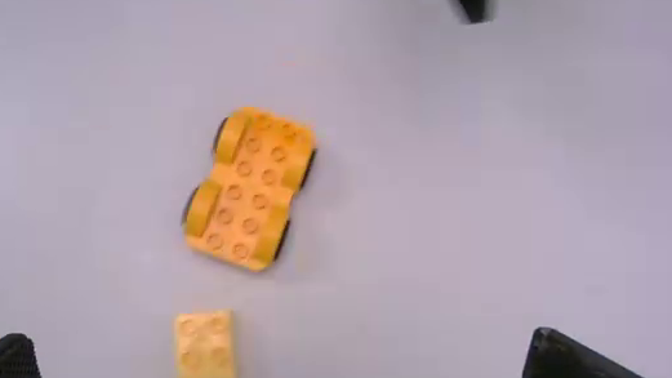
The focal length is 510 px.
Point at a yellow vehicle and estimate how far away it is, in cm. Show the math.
Position in the image: (236, 221)
Opposite edges: (222, 258), (275, 116)
Size in the image = √((275 - 222)² + (258 - 116)²) = 152 px
Physical size ≈ 9.2 cm
Distance from the camera = focal length × physical size / size in the image = 510 × 9.2 / 152 = 30.9 cm
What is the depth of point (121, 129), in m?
0.330
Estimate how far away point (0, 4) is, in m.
0.351
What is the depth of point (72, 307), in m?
0.297
